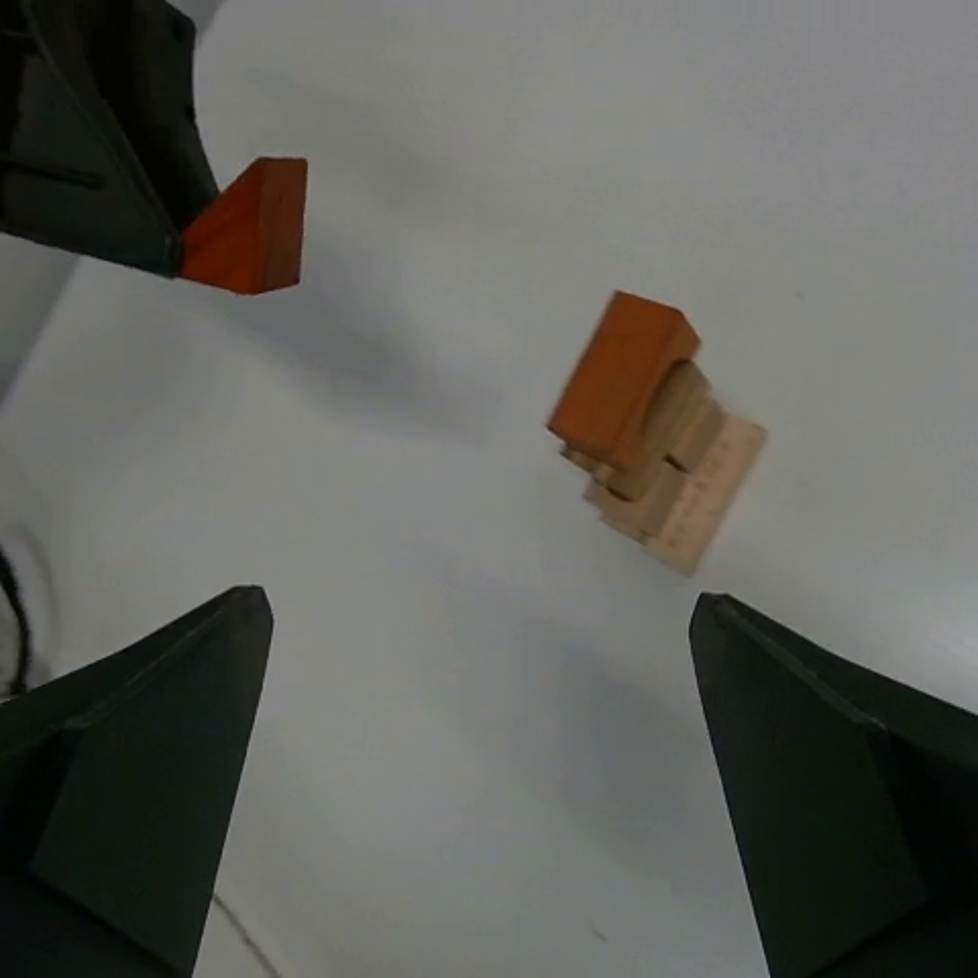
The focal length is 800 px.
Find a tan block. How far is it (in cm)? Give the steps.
Position in the image: (712, 487)
Endpoints: (667, 562), (751, 422)
Size in the image = √((751 − 667)² + (562 − 422)²) = 163 px
Actual size ≈ 7.3 cm
Distance = focal length × actual size ÷ size in the image = 800 × 7.3 ÷ 163 = 35.8 cm
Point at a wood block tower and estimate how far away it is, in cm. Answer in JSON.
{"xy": [640, 418], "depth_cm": 29.9}
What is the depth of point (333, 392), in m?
0.51
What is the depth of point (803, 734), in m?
0.10
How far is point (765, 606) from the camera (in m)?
0.35
